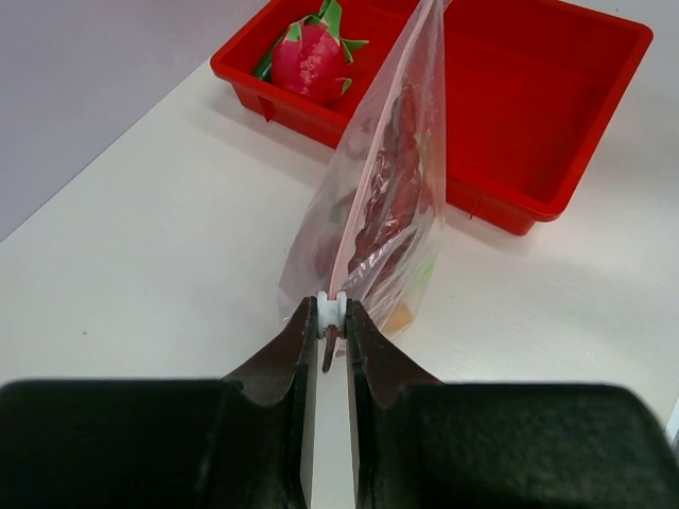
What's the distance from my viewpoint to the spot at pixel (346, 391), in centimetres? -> 39.5 cm
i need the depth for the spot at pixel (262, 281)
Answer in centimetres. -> 45.3 cm
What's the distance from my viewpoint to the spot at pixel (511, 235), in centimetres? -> 44.8 cm
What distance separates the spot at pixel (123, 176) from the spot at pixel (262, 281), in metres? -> 0.252 m
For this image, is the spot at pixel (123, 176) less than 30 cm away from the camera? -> no
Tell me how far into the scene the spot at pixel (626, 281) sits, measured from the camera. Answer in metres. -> 0.415 m
